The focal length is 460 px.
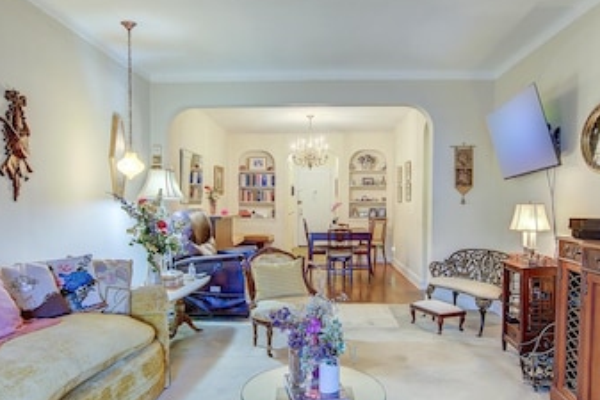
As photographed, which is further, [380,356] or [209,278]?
[209,278]

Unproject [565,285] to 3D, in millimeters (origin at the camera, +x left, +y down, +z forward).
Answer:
(-1554, 508, 2674)

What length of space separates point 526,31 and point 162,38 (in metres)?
3.10

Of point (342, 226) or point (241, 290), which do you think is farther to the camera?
point (342, 226)

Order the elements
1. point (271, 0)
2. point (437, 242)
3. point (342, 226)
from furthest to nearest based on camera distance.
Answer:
point (342, 226) → point (437, 242) → point (271, 0)

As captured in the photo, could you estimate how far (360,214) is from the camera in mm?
9584

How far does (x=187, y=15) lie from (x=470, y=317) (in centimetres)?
388

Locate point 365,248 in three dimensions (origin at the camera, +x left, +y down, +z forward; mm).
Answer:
(-1114, 835, 7775)

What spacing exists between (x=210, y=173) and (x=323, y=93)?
3701 millimetres

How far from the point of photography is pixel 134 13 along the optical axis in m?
3.64

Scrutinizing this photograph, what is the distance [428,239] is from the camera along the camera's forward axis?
5.44 m

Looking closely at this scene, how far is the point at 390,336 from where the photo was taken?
4068 millimetres

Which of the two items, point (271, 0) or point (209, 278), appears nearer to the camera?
point (271, 0)

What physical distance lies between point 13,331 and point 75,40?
2.58 metres

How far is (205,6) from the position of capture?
348cm

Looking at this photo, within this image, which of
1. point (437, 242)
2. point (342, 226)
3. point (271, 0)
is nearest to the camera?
point (271, 0)

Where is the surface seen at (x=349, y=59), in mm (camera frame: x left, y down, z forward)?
(-496, -1383, 4681)

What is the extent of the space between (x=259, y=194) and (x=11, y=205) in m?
6.77

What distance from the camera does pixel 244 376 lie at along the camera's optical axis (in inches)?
126

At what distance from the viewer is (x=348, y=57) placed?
4.63 meters

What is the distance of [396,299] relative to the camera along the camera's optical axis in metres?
5.63

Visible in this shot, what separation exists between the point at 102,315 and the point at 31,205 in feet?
3.61

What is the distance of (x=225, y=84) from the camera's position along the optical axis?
5282 millimetres
